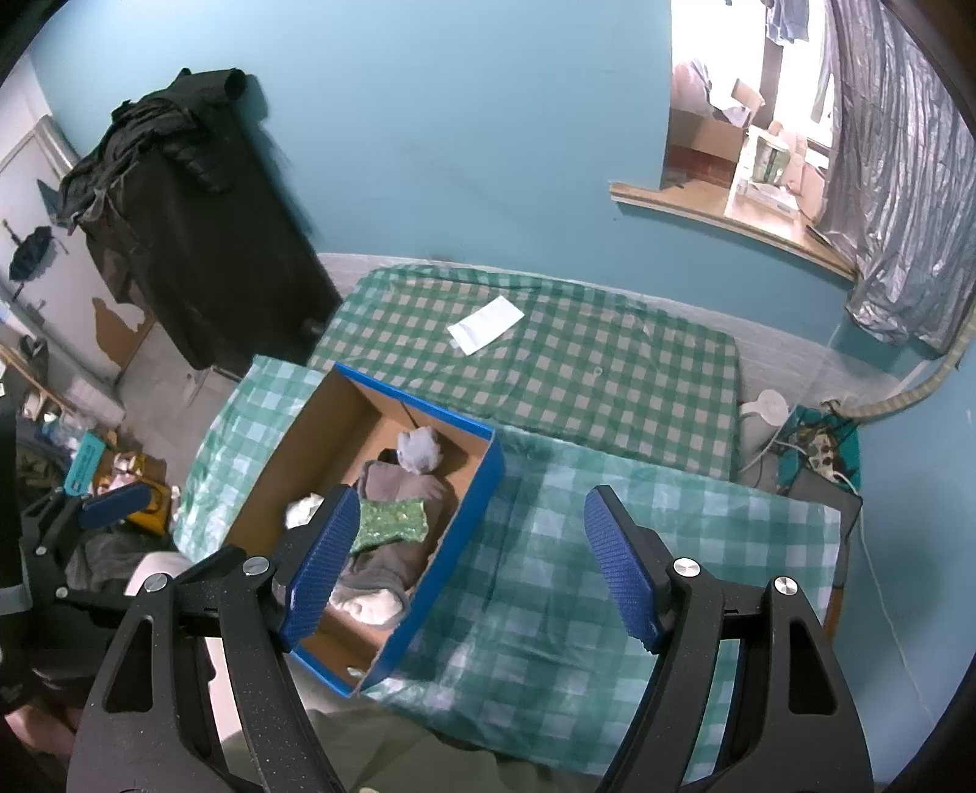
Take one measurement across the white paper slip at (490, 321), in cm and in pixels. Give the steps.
Actual span ~ 18.7 cm
Edge pixels: (457, 341), (515, 307)
Span in the image = sqrt((515 - 457)**2 + (341 - 307)**2) = 67 px
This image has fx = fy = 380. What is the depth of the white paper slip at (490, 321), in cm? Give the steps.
Depth = focal length * actual span / span in the image = 380 * 18.7 / 67 = 106.1 cm
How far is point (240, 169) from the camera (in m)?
0.805
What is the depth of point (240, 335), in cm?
104.1
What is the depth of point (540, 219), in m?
0.836
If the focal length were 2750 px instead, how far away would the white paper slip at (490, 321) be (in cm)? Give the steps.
Depth = focal length * actual span / span in the image = 2750 * 18.7 / 67 = 767.5 cm
